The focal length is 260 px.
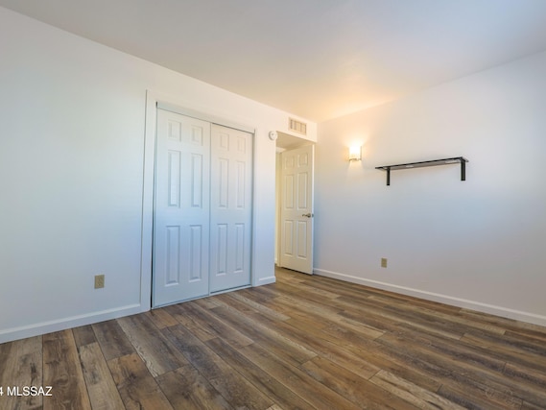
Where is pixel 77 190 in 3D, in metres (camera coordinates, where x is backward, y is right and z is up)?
(-2.16, -1.61, 0.12)

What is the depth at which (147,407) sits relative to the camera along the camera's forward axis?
1.28 meters

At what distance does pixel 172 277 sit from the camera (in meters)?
2.72

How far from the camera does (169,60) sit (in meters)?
2.55

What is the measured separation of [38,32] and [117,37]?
0.54 metres

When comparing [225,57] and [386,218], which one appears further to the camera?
[386,218]

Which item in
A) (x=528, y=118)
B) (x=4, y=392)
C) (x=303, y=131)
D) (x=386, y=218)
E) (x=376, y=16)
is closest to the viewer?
(x=4, y=392)

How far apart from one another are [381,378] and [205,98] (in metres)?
2.98

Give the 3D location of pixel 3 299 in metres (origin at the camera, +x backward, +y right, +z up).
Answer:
(-1.89, -1.94, -0.68)

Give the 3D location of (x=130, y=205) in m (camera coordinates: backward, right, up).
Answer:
(-2.42, -1.32, 0.00)

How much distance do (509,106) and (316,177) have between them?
2.38m

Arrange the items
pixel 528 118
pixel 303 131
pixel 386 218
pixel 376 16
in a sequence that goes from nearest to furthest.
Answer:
pixel 376 16
pixel 528 118
pixel 386 218
pixel 303 131

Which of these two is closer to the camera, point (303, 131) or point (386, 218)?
point (386, 218)

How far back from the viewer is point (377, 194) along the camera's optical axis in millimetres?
3430

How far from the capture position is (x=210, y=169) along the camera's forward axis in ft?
9.87

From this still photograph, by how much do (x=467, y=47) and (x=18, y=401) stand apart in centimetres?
387

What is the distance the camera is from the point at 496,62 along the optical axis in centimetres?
246

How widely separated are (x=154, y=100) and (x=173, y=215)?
1151mm

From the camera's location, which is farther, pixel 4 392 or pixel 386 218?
pixel 386 218

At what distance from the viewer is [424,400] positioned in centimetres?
134

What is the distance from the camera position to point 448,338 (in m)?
2.03

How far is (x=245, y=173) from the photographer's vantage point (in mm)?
3351

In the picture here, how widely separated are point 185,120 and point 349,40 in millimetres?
1768
